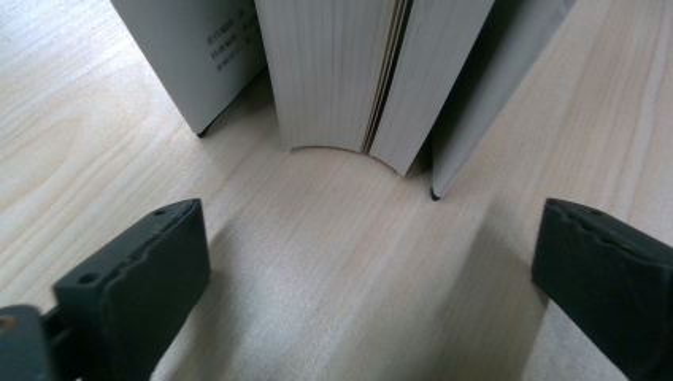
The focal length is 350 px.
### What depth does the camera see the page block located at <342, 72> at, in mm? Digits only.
86

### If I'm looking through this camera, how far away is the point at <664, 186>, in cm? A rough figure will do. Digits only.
11

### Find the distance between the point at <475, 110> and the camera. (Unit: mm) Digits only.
80

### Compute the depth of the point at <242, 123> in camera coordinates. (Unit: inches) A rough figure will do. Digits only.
5

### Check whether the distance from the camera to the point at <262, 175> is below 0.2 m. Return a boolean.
True

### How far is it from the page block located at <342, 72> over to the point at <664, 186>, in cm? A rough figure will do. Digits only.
11

